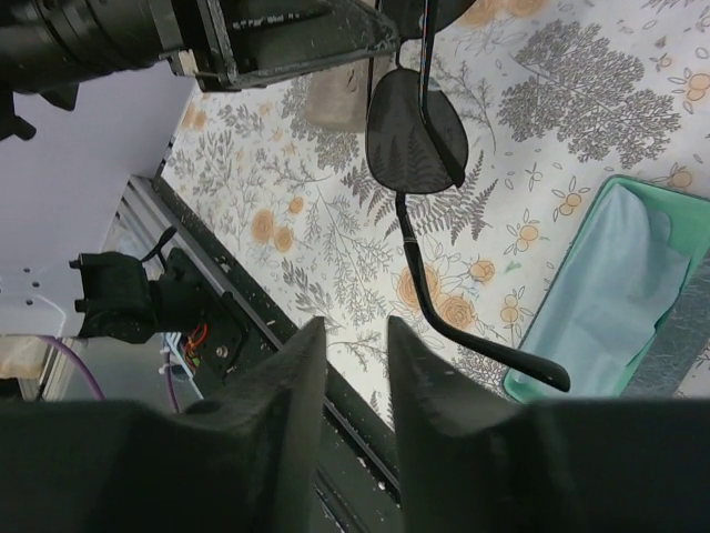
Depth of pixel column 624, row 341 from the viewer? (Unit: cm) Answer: 25.5 cm
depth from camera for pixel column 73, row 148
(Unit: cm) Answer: 64.4 cm
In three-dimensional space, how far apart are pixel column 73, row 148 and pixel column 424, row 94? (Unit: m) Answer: 0.641 m
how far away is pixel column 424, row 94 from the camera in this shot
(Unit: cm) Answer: 20.8 cm
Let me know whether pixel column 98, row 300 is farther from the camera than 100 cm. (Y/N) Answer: N
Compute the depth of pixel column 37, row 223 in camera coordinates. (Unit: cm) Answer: 66.9 cm
